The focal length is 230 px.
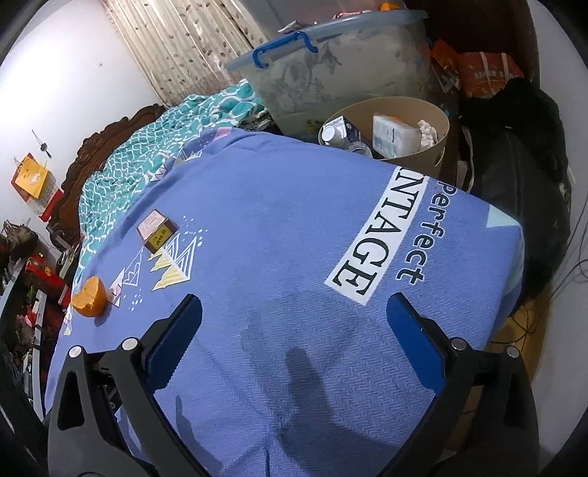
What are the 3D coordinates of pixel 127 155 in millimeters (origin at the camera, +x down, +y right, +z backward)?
(-715, -1483, -1521)

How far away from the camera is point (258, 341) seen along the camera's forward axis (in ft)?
0.51

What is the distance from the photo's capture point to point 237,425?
11.6 cm

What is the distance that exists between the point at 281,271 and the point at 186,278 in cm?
12.4

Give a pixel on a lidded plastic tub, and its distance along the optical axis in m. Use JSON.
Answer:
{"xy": [331, 73], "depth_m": 0.364}

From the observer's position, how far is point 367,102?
0.37 m

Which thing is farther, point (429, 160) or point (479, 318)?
point (429, 160)

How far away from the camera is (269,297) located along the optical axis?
178mm

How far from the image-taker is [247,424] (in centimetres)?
11.4

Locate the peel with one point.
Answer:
(90, 296)

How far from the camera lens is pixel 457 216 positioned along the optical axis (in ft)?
0.48

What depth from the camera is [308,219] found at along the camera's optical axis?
0.21 metres

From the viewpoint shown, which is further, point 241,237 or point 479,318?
point 241,237

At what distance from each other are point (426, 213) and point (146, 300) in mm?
335

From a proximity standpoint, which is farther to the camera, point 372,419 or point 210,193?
point 210,193

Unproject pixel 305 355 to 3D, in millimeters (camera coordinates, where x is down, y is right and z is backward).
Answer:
(80, 8, -136)

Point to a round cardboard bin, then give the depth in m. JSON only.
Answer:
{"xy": [423, 158], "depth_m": 0.245}

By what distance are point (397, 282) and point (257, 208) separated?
0.575 feet

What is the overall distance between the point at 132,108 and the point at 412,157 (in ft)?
8.62

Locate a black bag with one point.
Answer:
(522, 184)

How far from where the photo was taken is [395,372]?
106mm
